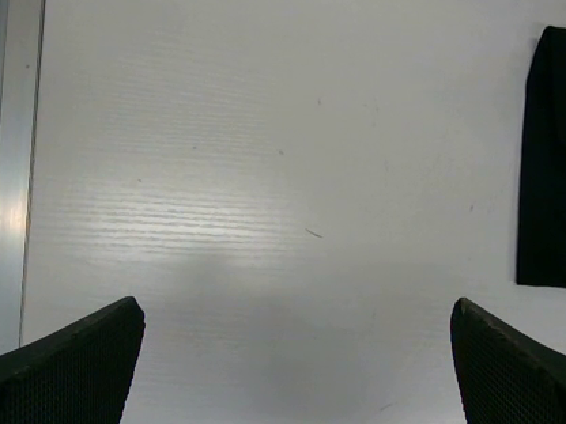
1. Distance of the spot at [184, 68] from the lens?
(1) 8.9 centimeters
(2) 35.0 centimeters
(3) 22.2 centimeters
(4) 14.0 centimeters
(2)
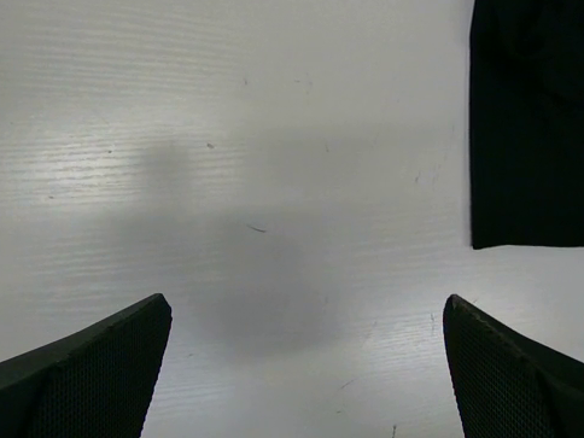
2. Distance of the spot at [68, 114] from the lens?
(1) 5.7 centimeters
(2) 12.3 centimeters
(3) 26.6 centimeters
(3)
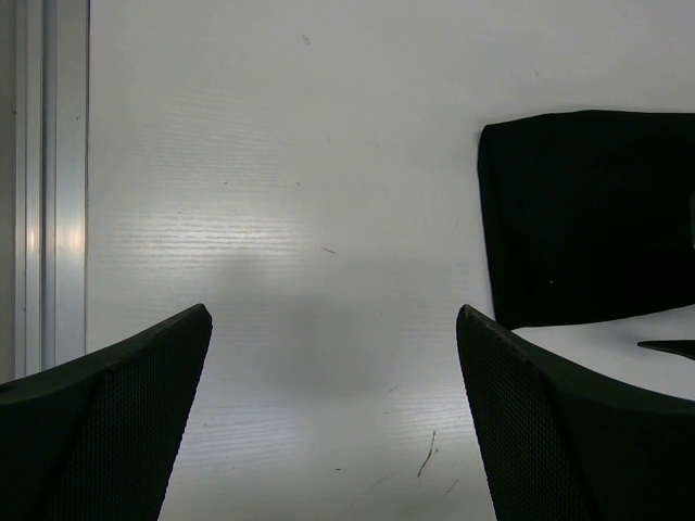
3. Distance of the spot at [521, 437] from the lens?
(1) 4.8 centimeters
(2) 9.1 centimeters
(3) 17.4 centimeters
(2)
